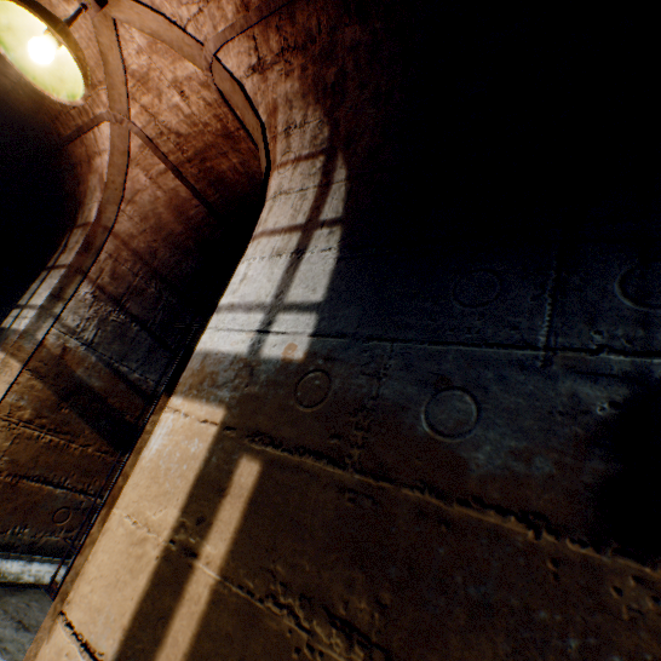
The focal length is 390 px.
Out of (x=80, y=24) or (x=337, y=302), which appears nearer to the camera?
(x=337, y=302)

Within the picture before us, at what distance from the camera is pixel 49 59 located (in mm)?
1826

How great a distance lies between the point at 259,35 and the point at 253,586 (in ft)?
7.04

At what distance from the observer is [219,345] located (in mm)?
1361

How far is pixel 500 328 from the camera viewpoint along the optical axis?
890 millimetres

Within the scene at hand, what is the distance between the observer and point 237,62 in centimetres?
192

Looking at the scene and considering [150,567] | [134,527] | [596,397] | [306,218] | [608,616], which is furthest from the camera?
[306,218]

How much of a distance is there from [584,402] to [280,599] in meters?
0.72

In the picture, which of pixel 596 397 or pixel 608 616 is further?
pixel 596 397

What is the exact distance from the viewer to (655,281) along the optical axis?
79 cm

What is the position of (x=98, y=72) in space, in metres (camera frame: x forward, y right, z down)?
(2.42, -1.46, -1.62)

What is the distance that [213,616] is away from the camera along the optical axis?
0.84 metres

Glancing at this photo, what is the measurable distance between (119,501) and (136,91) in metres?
2.48

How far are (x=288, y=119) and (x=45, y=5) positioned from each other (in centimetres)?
169

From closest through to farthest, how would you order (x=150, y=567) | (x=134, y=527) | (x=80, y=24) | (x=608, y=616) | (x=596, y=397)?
(x=608, y=616)
(x=596, y=397)
(x=150, y=567)
(x=134, y=527)
(x=80, y=24)

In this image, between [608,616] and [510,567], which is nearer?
[608,616]

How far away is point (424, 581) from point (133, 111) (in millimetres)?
3033

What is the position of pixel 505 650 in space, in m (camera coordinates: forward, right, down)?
(0.60, 0.27, 0.50)

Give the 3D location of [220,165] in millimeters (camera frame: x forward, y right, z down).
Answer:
(2828, -804, -1195)

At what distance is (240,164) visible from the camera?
276cm

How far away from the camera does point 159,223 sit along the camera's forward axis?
3.07 metres

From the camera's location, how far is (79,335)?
2730mm

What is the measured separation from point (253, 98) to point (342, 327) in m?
1.44
